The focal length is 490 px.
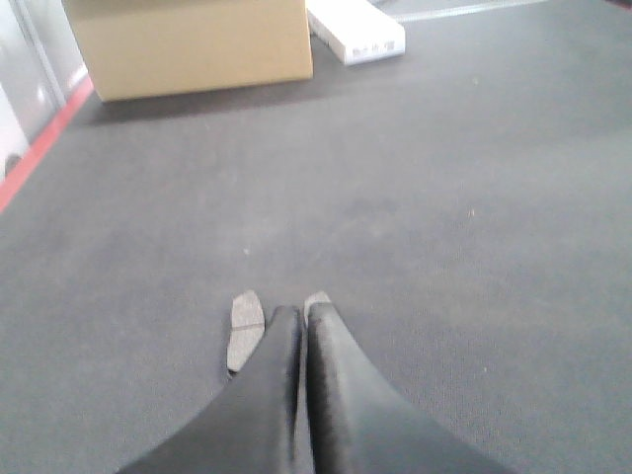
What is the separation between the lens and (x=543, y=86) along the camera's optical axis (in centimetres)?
87.0

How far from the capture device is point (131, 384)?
1.473ft

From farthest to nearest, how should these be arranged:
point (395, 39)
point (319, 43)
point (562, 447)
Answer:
point (319, 43)
point (395, 39)
point (562, 447)

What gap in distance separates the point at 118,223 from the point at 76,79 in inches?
28.16

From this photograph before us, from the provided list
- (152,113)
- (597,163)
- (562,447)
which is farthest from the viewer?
(152,113)

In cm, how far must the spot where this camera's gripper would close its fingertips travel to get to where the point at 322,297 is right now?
37.9

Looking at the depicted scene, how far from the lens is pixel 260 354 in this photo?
0.093m

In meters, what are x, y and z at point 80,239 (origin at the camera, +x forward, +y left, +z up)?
(0.647, 0.295, -0.032)

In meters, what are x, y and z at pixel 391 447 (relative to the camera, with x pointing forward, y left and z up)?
(0.064, -0.011, -0.030)

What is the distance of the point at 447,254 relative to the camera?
0.542 metres

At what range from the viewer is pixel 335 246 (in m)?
0.575

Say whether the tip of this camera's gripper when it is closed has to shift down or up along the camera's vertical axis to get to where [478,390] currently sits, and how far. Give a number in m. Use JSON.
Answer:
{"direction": "down", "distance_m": 0.115}

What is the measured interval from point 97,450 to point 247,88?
78.3 cm

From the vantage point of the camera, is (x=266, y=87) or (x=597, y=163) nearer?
(x=597, y=163)

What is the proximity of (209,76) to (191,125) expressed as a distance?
16.6 centimetres

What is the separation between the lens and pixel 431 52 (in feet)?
3.529

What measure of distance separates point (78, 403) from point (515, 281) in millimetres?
430

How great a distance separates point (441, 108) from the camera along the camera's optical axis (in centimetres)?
84.4

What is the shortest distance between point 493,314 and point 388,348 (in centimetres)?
10.7

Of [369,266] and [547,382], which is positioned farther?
[369,266]

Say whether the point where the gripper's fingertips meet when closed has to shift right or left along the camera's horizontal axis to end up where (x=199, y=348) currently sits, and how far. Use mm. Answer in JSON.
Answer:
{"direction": "left", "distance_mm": 101}

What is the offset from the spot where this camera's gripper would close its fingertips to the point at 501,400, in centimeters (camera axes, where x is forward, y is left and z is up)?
(27.5, -15.8, -11.9)

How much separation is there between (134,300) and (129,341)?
0.193ft

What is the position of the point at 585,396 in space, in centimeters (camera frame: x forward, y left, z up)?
(38.9, -22.2, -14.4)

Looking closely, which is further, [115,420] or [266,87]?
[266,87]

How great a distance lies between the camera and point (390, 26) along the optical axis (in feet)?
3.619

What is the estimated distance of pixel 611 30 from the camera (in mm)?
1052
